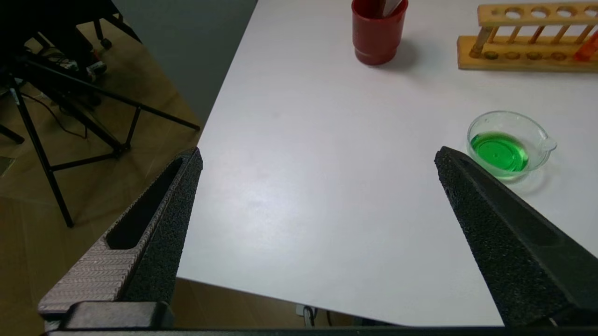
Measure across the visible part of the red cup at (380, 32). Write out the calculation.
Physical size ≈ 7.3 cm
Endpoints: (352, 32), (401, 32)
Size in the image = 401 - 352 = 49 px
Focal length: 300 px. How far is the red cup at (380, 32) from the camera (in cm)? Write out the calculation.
Distance = focal length * physical size / size in the image = 300 * 7.3 / 49 = 44.7 cm
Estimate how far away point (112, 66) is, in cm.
192.6
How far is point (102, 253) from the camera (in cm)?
7.5
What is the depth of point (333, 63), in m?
0.516
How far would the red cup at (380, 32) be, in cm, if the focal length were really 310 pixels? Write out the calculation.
Distance = focal length * physical size / size in the image = 310 * 7.3 / 49 = 46.2 cm
